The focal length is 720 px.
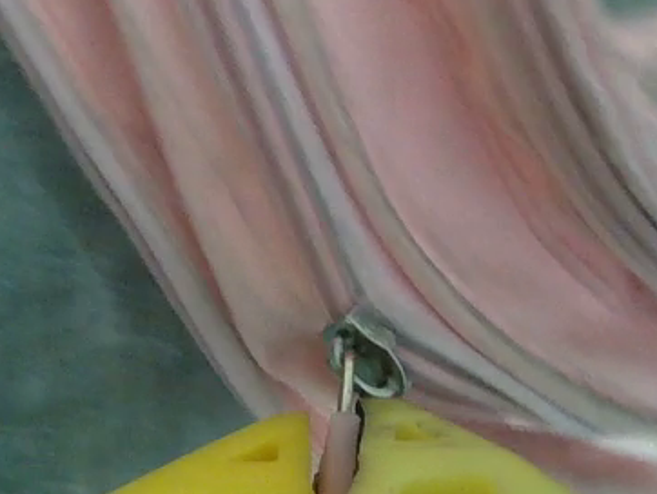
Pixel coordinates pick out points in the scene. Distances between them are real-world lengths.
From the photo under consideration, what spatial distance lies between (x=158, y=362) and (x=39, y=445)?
2.7 centimetres

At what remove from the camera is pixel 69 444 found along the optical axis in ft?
0.469

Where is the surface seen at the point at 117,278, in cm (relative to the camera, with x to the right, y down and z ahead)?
(-4.3, 0.6, 14.8)

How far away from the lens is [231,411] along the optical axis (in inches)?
6.16

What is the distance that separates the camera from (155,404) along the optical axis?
15.0cm

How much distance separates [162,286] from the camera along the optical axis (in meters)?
0.143

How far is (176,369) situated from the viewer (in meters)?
0.152

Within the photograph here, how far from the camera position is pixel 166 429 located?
0.494ft

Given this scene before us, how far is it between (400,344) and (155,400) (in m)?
0.062

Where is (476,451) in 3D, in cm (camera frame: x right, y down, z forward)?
(1.6, 2.2, 7.8)

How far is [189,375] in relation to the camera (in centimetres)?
15.3

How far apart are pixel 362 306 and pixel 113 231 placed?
0.064 metres

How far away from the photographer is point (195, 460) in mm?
79

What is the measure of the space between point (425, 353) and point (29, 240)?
8.1cm

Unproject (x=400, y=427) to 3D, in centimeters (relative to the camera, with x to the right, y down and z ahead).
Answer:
(0.8, 2.1, 8.6)

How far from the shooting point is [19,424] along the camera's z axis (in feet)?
0.457
